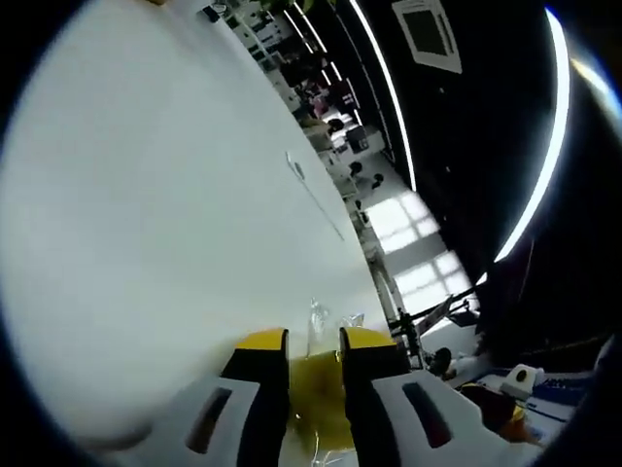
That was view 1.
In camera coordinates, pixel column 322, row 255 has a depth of 1.0 feet.
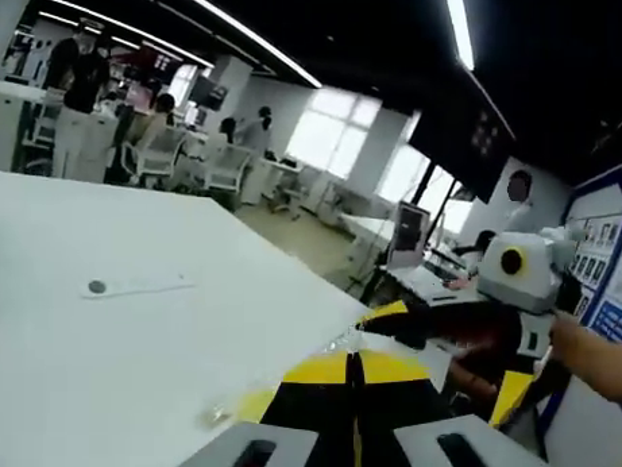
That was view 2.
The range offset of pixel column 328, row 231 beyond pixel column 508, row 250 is 15.7 feet.
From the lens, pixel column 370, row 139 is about 16.7 feet away.
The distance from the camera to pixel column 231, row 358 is 1.5 feet.
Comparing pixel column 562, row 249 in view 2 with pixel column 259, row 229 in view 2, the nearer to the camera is pixel column 562, row 249 in view 2.
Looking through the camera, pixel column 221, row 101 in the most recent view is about 11.5 feet away.
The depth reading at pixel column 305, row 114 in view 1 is 9.2 feet.
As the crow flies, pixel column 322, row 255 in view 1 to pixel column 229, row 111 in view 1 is 0.8 feet.
